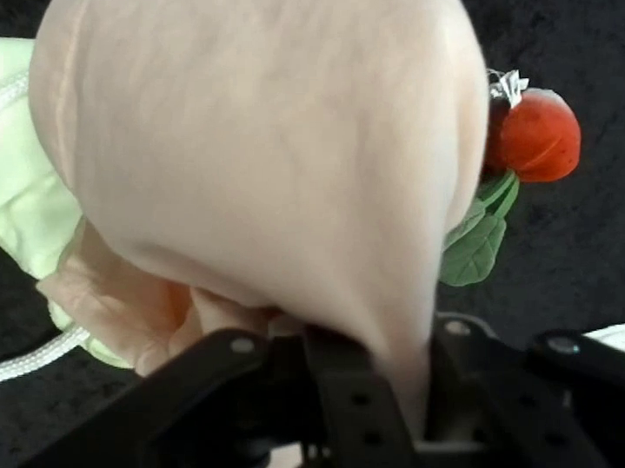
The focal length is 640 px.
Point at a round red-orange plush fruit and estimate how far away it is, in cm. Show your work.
Location: (539, 134)
Endpoints: (539, 89), (539, 181)
Size in the image = 181 - 89 = 92 px
Physical size ≈ 7.5 cm
Distance = focal length × physical size / size in the image = 640 × 7.5 / 92 = 52.2 cm
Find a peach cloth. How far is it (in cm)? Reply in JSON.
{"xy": [261, 75], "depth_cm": 13.2}
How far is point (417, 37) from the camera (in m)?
0.13
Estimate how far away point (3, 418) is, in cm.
49.1
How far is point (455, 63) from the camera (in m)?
0.13
